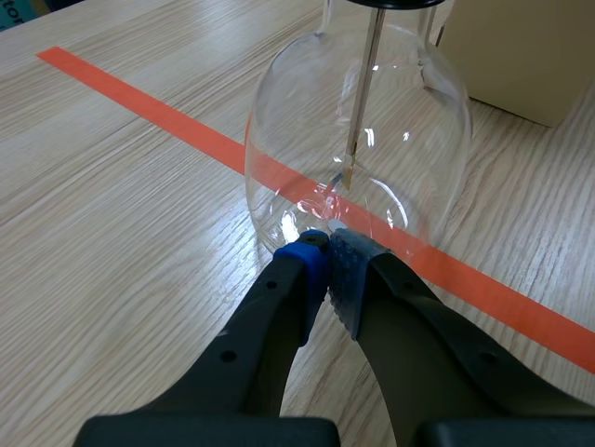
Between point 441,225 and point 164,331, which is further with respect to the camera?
point 441,225

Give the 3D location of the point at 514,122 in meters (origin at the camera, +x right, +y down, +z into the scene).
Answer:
(0.150, -0.077, 0.254)

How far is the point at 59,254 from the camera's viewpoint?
0.184m

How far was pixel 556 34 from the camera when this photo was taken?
0.707 feet

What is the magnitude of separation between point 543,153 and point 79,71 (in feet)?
1.126

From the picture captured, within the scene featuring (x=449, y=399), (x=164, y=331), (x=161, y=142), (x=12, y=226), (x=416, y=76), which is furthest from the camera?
(x=161, y=142)

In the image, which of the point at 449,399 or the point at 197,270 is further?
the point at 197,270

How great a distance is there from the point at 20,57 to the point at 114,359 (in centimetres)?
28.5

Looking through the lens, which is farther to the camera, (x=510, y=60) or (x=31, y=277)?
(x=510, y=60)

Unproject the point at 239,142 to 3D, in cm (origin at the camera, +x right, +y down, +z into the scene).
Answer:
(-3.9, -5.8, 23.6)

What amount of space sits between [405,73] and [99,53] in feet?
0.941

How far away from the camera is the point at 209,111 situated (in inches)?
10.01

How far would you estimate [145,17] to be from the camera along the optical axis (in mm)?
338

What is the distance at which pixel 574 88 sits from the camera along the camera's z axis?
9.00 inches

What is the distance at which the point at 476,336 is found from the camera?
0.241 ft

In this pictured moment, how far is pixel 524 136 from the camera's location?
0.245 meters

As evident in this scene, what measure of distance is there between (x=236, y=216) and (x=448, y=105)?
117 mm

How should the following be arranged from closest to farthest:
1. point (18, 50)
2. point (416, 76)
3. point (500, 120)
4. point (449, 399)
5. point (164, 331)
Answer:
1. point (449, 399)
2. point (416, 76)
3. point (164, 331)
4. point (500, 120)
5. point (18, 50)

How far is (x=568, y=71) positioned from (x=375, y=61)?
18.8 cm

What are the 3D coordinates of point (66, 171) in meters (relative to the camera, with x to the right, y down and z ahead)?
(-0.141, -0.036, 0.218)

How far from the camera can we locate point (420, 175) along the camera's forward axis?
0.145 metres

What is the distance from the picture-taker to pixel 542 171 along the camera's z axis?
8.87 inches

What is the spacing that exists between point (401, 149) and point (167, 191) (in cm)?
13.6
